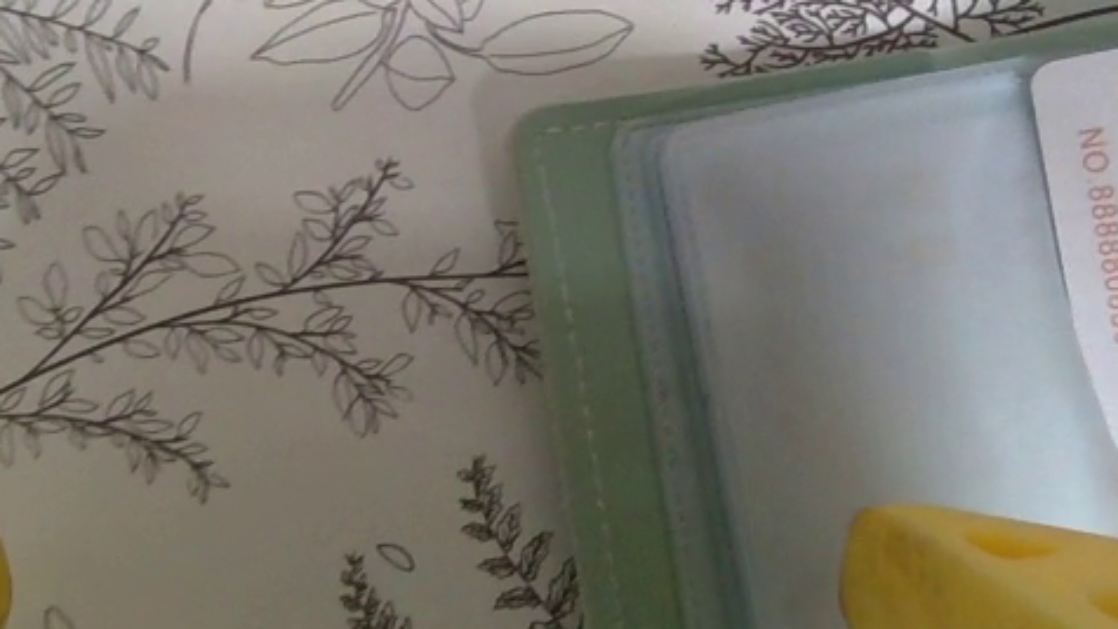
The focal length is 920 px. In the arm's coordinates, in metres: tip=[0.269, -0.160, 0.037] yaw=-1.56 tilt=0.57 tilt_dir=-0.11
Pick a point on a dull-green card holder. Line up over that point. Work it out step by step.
Dull-green card holder: at (664, 627)
Going straight down, the gripper lands at: (443, 495)
Offset right in the image ≈ 0.028 m
Offset up in the image ≈ -0.017 m
Image right, in the arm's axes = (cos(yaw), sin(yaw)) = (cos(-1.56), sin(-1.56)) = (0.011, -1.000)
Image up, in the arm's axes = (-sin(yaw), cos(yaw)) = (1.000, 0.011)
Move = offset right * image right + offset up * image up = 0.028 * (0.011, -1.000) + (-0.017) * (1.000, 0.011) = (-0.017, -0.028) m
Target = tip + move = (0.269, -0.160) + (-0.017, -0.028) = (0.252, -0.188) m
Length of the move = sqrt((-0.017)^2 + (-0.028)^2) = 0.033 m
Already lined up (within 0.02 m)? 0.033 >= 0.02, so no
